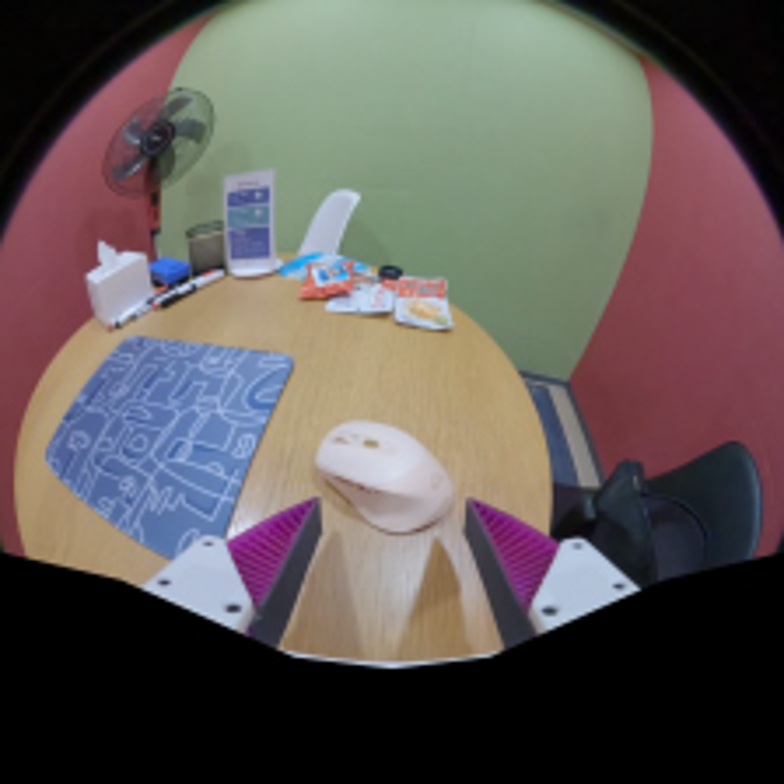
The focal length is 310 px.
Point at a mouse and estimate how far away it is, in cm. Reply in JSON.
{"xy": [386, 477], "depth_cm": 20.3}
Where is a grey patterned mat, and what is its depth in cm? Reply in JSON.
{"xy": [176, 428], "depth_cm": 23.9}
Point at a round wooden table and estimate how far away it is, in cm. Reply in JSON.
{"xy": [246, 299], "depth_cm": 43.4}
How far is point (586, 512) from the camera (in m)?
0.322
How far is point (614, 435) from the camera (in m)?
1.125
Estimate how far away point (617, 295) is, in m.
1.138
